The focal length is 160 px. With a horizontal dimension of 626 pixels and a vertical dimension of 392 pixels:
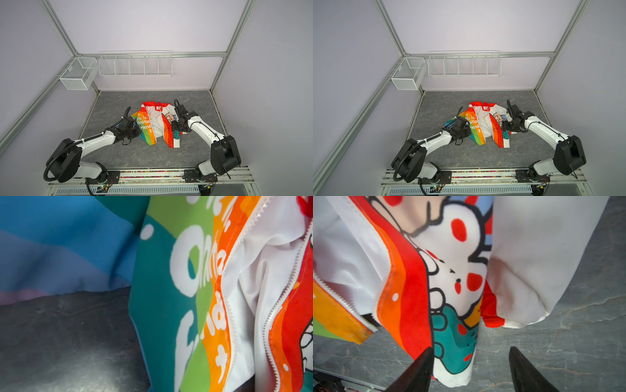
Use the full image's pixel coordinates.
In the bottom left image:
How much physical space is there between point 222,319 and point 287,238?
0.361 ft

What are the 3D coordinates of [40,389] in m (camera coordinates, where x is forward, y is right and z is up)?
(0.120, -0.084, -0.065)

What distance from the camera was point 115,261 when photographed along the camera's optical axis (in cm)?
12.8

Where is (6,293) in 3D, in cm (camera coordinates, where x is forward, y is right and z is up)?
(10.8, -9.4, 0.0)

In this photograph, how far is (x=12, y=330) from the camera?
4.43 inches

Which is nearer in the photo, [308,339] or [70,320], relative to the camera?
[70,320]

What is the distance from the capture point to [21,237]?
10.1 cm

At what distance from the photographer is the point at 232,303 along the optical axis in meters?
0.198

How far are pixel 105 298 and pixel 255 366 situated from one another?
0.209 meters

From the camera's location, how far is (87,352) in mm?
134

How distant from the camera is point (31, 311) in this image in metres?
0.117

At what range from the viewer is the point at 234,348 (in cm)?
17.4

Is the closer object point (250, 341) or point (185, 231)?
point (185, 231)

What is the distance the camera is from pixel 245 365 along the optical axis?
0.704 feet

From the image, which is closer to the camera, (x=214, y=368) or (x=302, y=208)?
(x=214, y=368)

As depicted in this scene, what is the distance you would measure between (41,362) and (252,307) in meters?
0.221

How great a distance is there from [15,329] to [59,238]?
0.212 feet
